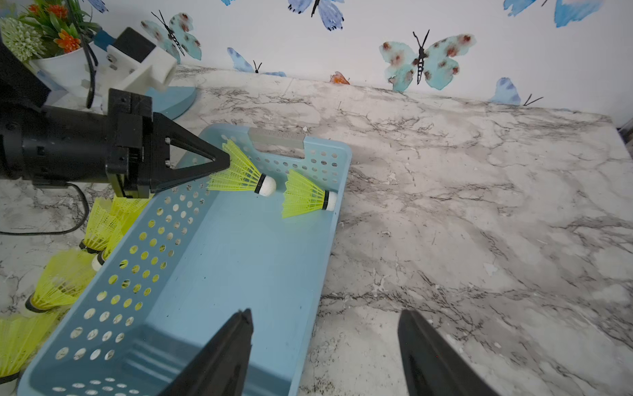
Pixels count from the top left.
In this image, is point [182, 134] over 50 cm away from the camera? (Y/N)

N

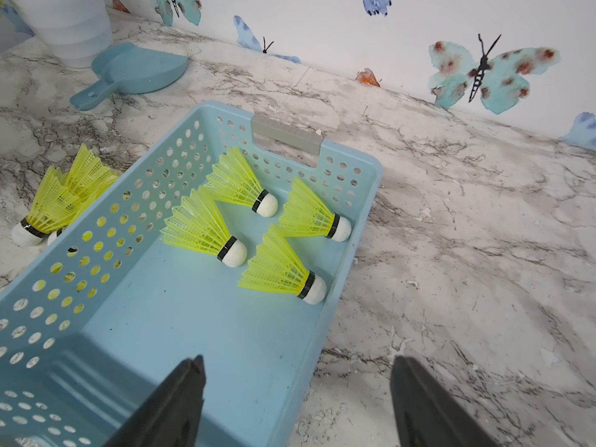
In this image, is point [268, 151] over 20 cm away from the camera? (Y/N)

Y

